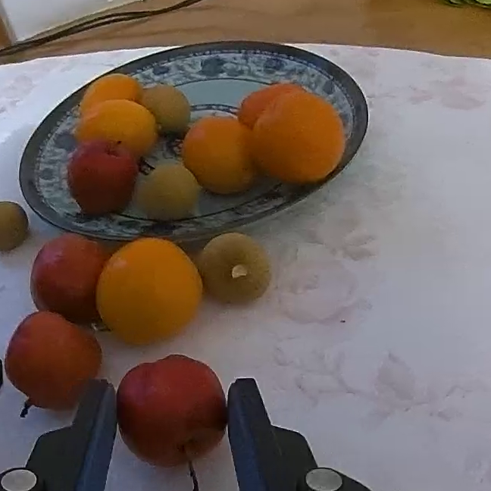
**Question:** What horizontal direction, left or right, takes the red apple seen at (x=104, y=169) to the plate seen at (x=217, y=73) in this picture? Answer in JSON.
**Answer:** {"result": "right"}

**Question:** Fingers open to 5 centimeters. Is the red apple too wide for them? Answer in JSON.
**Answer:** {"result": false}

**Question:** Starting from the orange seen at (x=150, y=289), which way in the image do you go to reach the plate seen at (x=217, y=73): up or down? Answer in JSON.
**Answer:** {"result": "up"}

**Question:** Using the red apple as the anchor, which vertical direction in the image is the plate seen at (x=217, y=73)? Answer up or down. Answer in JSON.
**Answer:** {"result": "up"}

**Question:** With an aperture of 7.9 centimeters, is the gripper wide enough for the orange seen at (x=150, y=289)? Answer in JSON.
**Answer:** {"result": true}

**Question:** The plate seen at (x=217, y=73) is fixed in place. Closer to the camera or farther from it: which way does the orange seen at (x=150, y=289) have to go to reach it? Answer in JSON.
**Answer:** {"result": "farther"}

